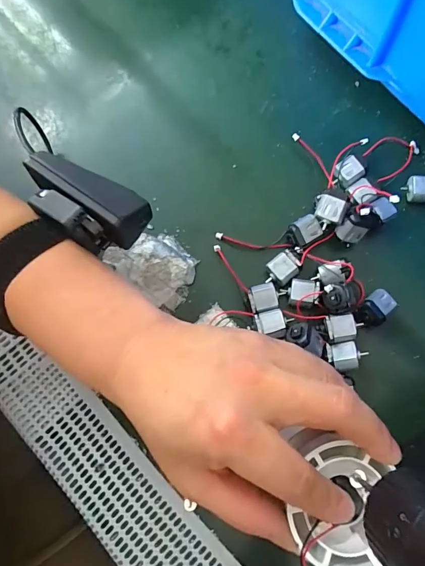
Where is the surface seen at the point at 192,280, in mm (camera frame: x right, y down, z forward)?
(-13, -2, 281)

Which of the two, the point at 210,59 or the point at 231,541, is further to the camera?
the point at 210,59

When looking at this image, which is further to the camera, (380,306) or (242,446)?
(380,306)

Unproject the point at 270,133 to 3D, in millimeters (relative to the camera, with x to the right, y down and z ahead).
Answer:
(48, -121, 301)

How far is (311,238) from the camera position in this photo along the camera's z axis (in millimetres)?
265

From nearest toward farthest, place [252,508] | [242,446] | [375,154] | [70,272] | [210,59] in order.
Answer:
1. [242,446]
2. [252,508]
3. [70,272]
4. [375,154]
5. [210,59]

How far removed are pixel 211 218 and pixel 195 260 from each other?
35 millimetres

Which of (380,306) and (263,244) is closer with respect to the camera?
(380,306)

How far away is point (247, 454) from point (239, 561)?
0.14m

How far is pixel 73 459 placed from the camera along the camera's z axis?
0.26m

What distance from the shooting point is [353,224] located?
252 millimetres

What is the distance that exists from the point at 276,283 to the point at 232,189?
0.276ft

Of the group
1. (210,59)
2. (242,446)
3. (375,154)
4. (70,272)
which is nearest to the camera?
(242,446)

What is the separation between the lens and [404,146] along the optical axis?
28.1 cm

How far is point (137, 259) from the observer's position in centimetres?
28.7

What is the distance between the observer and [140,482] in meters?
0.25

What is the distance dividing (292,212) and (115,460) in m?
0.21

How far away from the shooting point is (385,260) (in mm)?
275

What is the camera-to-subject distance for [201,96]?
0.32 metres

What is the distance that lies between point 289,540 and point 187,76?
33.2 centimetres

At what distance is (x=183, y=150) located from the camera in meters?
0.31

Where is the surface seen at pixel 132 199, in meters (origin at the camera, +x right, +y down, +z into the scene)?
(-0.045, -0.050, 0.229)

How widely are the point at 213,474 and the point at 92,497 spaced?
0.12 m
